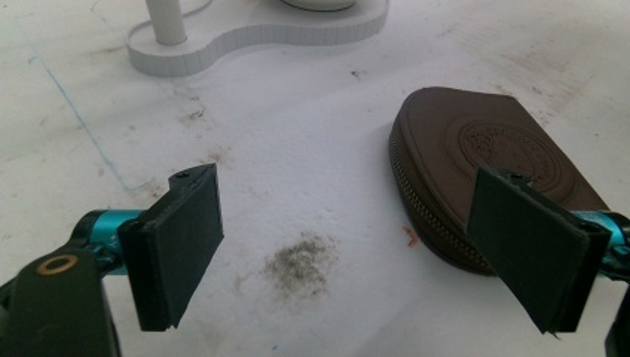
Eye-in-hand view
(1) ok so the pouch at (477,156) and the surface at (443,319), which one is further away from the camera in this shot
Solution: The pouch at (477,156).
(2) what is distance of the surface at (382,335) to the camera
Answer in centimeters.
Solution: About 12.4 cm.
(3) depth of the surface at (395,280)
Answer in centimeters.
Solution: About 13.9 cm.
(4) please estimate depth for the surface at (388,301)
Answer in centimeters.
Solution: About 13.3 cm.
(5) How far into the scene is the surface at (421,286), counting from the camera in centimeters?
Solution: About 13.8 cm.
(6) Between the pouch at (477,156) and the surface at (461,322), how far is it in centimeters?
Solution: About 7.5 cm.
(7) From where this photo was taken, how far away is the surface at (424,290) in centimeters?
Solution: About 13.7 cm.
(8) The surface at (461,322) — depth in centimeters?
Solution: About 13.0 cm.
